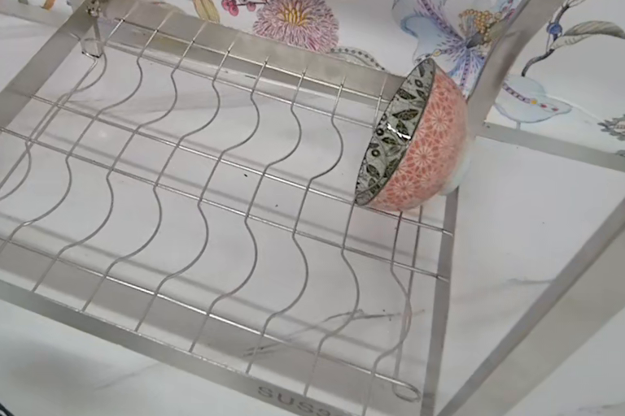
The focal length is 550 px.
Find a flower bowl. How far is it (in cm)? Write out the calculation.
Pixel: (422, 129)
Edges: (389, 211), (446, 75)
Size in the image = sqrt((446 - 389)^2 + (211 - 75)^2) = 147 px
Physical size ≈ 9.8 cm
Depth = focal length * physical size / size in the image = 550 * 9.8 / 147 = 36.7 cm
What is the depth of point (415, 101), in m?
0.456
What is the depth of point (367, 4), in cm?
55.1
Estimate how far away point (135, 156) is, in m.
0.491
